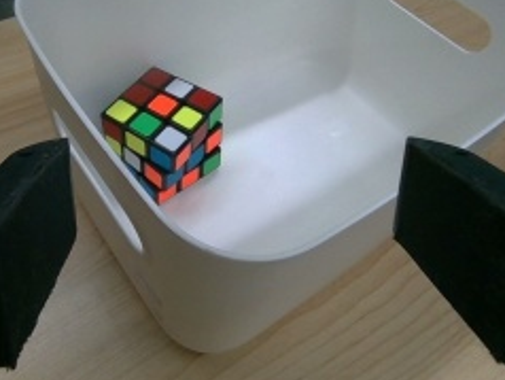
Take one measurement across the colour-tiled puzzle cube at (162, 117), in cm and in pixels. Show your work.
Real size ≈ 7.9 cm
Opposite edges: (133, 82), (207, 172)
Apparent size = √((207 − 133)² + (172 − 82)²) = 117 px
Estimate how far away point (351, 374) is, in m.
0.26
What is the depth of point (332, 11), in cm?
36.7
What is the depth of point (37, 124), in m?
0.35
